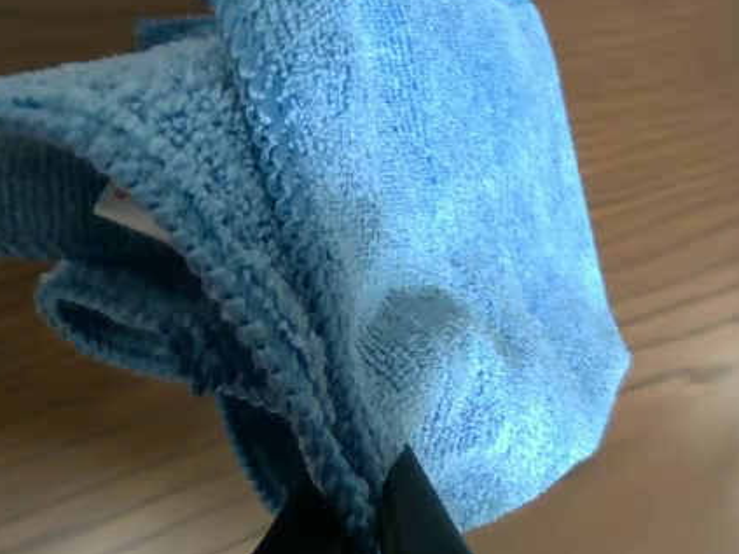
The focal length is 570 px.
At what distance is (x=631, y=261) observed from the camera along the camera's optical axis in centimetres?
23.8

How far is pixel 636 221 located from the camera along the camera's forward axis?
0.242m

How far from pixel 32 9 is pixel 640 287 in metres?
0.236

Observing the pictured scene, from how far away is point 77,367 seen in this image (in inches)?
5.73

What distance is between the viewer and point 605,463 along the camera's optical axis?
0.223m

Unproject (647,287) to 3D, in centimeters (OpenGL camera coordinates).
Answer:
(11.7, -0.4, -24.1)

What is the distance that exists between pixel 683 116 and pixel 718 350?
0.356 ft

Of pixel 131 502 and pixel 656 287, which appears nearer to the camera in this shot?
pixel 131 502

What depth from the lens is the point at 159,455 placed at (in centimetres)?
15.3

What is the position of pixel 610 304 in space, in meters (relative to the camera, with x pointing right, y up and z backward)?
(0.098, -0.011, -0.231)

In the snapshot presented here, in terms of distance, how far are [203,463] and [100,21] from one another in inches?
4.98

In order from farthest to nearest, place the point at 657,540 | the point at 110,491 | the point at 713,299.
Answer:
the point at 713,299, the point at 657,540, the point at 110,491

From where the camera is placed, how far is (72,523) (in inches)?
5.60

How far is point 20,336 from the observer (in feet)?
0.460

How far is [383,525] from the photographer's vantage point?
0.070m

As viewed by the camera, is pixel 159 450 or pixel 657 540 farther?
pixel 657 540

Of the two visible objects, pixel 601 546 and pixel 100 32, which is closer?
pixel 100 32

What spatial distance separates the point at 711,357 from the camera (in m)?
0.256

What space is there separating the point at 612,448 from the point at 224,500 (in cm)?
15.1

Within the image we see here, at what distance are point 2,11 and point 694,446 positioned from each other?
294mm

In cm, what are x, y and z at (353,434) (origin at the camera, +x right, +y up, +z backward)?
(-0.2, -2.1, -7.8)

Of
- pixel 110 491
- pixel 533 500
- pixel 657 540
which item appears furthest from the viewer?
pixel 657 540
